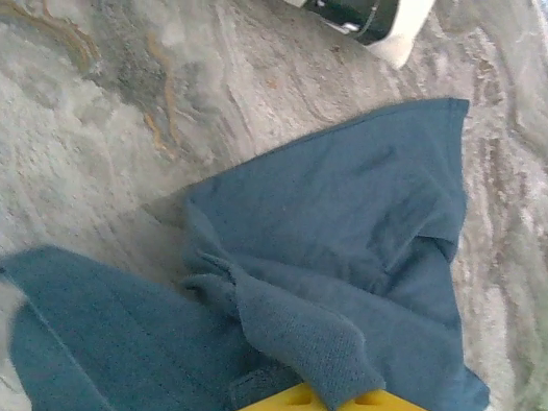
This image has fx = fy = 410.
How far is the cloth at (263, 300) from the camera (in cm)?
29.7
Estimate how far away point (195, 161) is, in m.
0.25
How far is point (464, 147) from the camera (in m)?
0.40
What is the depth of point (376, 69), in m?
0.32
